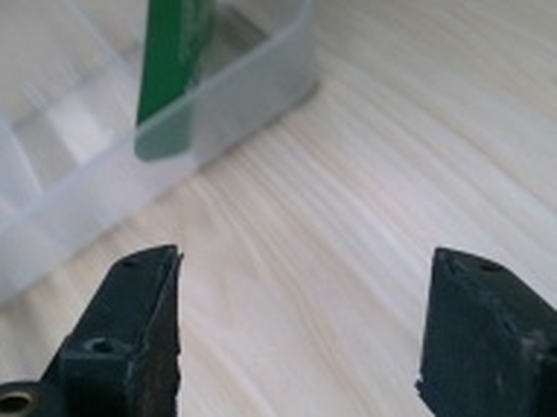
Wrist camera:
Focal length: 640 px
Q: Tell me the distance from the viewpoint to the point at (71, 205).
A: Around 28.1 cm.
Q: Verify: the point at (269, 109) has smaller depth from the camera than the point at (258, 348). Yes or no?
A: No.
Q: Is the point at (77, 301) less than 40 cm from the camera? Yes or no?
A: Yes.
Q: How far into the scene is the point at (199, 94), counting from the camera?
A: The camera is 28.1 cm from the point at (199, 94).
